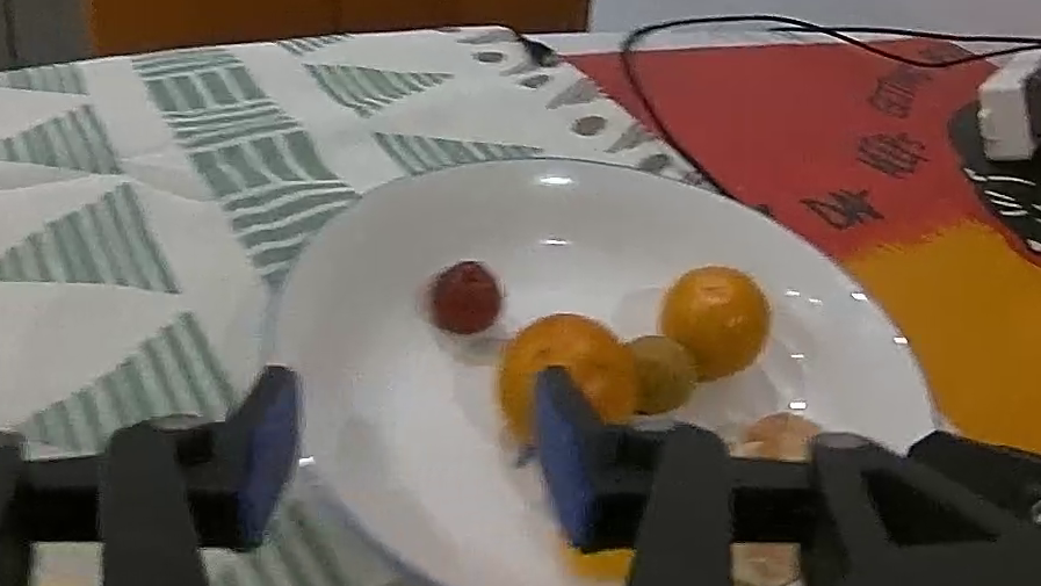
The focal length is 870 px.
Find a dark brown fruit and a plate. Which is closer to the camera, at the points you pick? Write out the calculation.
Dark brown fruit: at (464, 298), depth ≈ 28.3 cm
Plate: at (400, 424), depth ≈ 25.0 cm
Comparison: 25.0 < 28.3
Closer to the camera: plate
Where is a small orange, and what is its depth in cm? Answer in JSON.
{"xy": [716, 309], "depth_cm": 26.8}
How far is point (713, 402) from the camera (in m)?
0.270
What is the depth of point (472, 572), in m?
0.190
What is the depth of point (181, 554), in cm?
7.2
